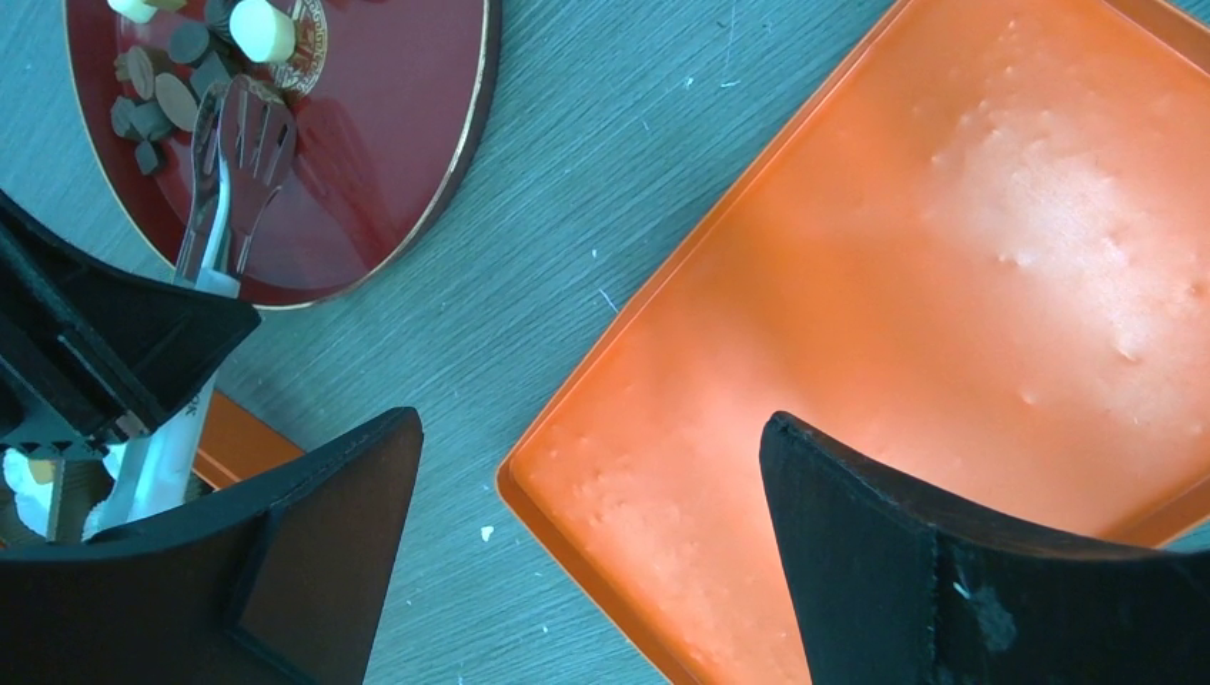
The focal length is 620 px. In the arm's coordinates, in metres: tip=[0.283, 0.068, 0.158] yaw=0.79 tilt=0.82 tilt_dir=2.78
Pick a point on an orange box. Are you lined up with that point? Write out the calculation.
Orange box: pixel (935, 288)
Where the gripper would land if lowered straight down: (717, 349)
Gap right in the picture ≈ 0.087 m
Gap up in the picture ≈ 0.029 m
Picture right, in the arm's axes = (cos(yaw), sin(yaw)) = (cos(0.79), sin(0.79)) = (0.704, 0.710)
Picture up, in the arm's axes = (-sin(yaw), cos(yaw)) = (-0.710, 0.704)
Move = gap right * picture right + gap up * picture up = 0.087 * (0.704, 0.710) + 0.029 * (-0.710, 0.704) = (0.041, 0.082) m
New position = tip + move = (0.283, 0.068) + (0.041, 0.082) = (0.324, 0.150) m
Length of the move = sqrt(0.041^2 + 0.082^2) = 0.092 m
Lined up (within 0.02 m)? 0.092 >= 0.02, so no
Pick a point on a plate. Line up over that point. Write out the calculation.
Plate: pixel (384, 82)
Where the gripper would land if lowered straight down: (717, 349)
Gap right in the picture ≈ -0.178 m
Gap up in the picture ≈ 0.134 m
Picture right, in the arm's axes = (cos(yaw), sin(yaw)) = (cos(0.79), sin(0.79)) = (0.704, 0.710)
Picture up, in the arm's axes = (-sin(yaw), cos(yaw)) = (-0.710, 0.704)
Move = gap right * picture right + gap up * picture up = -0.178 * (0.704, 0.710) + 0.134 * (-0.710, 0.704) = (-0.220, -0.032) m
New position = tip + move = (0.283, 0.068) + (-0.220, -0.032) = (0.063, 0.036) m
Length of the move = sqrt((-0.220)^2 + (-0.032)^2) = 0.222 m
Already lined up (within 0.02 m)? 0.222 >= 0.02, so no
